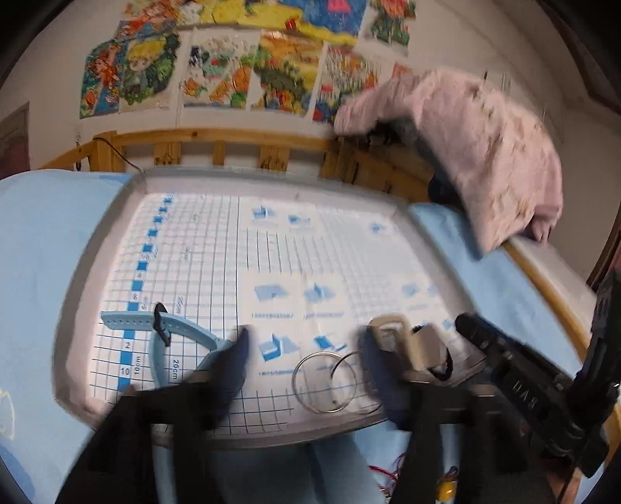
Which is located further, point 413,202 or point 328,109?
point 328,109

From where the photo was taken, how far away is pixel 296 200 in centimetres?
28.2

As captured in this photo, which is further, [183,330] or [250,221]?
[250,221]

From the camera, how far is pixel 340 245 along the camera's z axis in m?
0.252

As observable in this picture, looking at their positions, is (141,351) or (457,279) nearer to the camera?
(141,351)

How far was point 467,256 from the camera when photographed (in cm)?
28.9

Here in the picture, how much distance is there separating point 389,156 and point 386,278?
61.2 cm

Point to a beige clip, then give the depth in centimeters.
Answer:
[404, 341], 15.9 centimeters

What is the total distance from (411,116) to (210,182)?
441 mm

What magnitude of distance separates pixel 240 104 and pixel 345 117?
0.414m

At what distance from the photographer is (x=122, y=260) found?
0.162 metres

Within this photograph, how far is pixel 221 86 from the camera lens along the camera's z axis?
0.679 meters

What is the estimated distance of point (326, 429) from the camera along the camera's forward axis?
4.36 inches

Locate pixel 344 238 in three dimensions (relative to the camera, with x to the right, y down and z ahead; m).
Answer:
(0.042, -0.035, 0.263)

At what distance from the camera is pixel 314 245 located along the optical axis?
240 mm

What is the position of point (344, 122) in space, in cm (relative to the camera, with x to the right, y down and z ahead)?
(13.6, -53.9, 74.5)

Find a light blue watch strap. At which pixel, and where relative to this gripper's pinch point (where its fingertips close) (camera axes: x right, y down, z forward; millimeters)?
(170, 330), offset (-89, 4, 4)

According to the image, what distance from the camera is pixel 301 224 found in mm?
258

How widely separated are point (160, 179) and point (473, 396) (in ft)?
1.031

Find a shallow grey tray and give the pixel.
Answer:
[96, 248]
